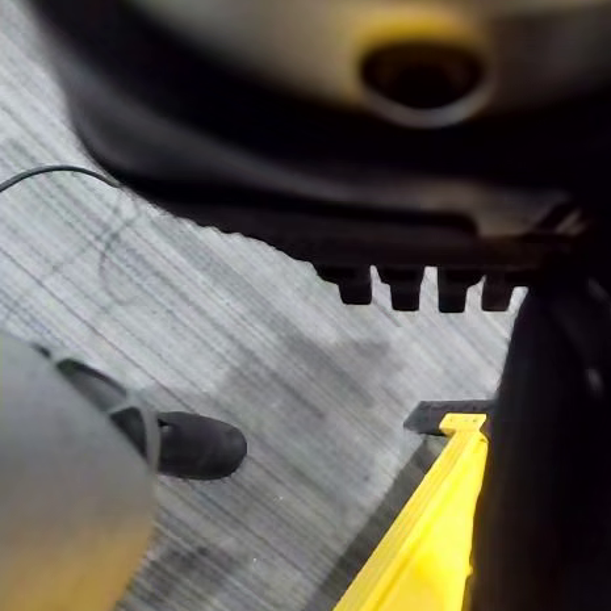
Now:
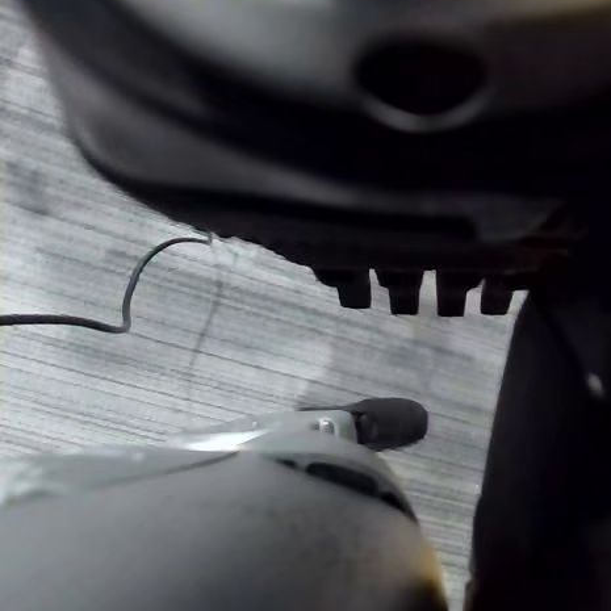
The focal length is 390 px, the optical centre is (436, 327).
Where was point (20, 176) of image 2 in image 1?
out of view
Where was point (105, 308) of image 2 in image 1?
out of view
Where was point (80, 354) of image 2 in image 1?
out of view
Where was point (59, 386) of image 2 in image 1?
out of view
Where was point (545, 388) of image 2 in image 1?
on the gripper
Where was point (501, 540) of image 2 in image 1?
on the gripper
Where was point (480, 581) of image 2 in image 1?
on the gripper
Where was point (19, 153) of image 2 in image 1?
out of view
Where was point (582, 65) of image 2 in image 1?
on the gripper
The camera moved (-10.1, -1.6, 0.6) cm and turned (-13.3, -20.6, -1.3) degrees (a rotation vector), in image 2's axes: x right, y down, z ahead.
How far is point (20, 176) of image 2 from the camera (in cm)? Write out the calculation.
In image 1: out of view, so can't triangulate
Estimated depth: about 52.8 cm
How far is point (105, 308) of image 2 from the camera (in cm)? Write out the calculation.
In image 1: out of view, so can't triangulate
Estimated depth: about 53.6 cm
